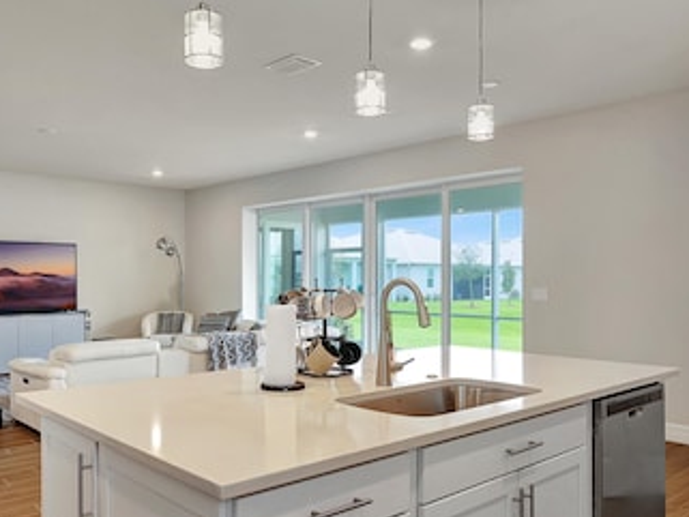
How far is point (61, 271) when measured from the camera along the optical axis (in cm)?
870

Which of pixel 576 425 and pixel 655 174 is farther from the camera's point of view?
pixel 655 174

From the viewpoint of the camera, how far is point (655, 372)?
8.88 feet

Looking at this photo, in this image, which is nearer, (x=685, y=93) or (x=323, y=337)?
(x=323, y=337)

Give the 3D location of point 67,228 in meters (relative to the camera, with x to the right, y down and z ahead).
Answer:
(-3.98, -0.42, 8.95)

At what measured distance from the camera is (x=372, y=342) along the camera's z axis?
25.0 feet

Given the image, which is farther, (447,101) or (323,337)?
(447,101)

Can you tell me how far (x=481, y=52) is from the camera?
158 inches

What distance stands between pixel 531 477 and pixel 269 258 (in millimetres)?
7275

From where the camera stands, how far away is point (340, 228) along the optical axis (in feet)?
26.5

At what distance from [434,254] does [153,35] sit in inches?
156

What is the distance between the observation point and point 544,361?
9.87ft

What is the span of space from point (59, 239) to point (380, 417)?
8.26m

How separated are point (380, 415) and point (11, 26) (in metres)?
3.15

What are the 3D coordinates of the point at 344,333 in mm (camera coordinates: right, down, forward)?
(-3, 325, 2699)

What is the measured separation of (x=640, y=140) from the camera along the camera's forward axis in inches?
202

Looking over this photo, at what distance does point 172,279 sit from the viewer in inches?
395

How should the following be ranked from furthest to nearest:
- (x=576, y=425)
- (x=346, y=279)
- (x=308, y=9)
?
(x=346, y=279)
(x=308, y=9)
(x=576, y=425)

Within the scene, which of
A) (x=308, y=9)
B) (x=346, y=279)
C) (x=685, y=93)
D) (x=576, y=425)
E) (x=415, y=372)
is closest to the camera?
(x=576, y=425)

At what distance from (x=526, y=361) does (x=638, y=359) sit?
261 centimetres

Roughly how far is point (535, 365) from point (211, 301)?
7.29 meters

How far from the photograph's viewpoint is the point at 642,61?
168 inches

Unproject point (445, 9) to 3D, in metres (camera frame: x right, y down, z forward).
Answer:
(0.52, -1.30, 3.39)
